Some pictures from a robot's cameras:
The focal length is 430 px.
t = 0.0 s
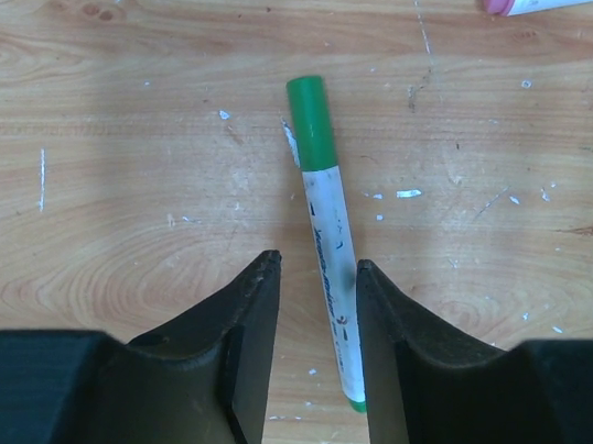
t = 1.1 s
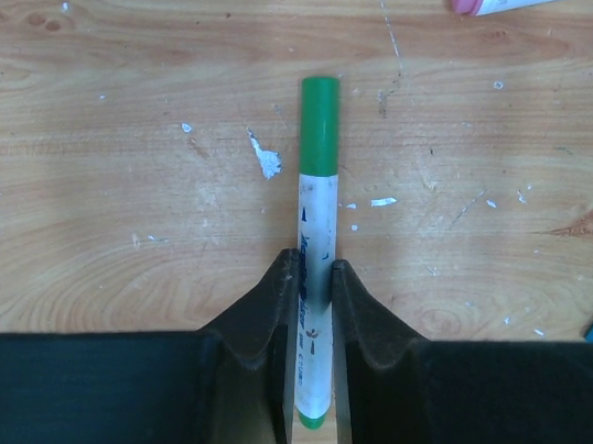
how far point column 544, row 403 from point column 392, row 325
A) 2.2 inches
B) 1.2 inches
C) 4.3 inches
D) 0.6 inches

A

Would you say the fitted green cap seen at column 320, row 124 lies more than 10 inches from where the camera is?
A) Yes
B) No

B

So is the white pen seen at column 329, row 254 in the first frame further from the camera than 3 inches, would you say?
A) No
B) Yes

B

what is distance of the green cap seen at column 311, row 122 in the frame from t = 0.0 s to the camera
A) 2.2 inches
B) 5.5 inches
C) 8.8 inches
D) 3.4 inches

B

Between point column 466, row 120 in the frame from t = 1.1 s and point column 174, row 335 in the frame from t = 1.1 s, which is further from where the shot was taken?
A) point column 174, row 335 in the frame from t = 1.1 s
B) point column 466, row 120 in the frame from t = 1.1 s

B

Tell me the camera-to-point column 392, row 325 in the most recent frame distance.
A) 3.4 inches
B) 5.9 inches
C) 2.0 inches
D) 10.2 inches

A

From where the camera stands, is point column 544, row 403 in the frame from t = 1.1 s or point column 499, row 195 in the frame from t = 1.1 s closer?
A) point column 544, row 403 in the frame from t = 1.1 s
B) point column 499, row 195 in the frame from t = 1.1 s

A

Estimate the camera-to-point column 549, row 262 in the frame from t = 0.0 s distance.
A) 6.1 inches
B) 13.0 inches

A

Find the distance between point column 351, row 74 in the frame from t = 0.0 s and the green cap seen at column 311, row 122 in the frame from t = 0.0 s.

0.9 inches

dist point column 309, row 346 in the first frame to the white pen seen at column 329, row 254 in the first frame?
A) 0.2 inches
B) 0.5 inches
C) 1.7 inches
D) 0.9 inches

C

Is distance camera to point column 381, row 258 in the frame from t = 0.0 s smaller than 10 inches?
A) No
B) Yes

B

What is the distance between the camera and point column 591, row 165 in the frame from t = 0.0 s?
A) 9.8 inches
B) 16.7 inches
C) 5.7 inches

C

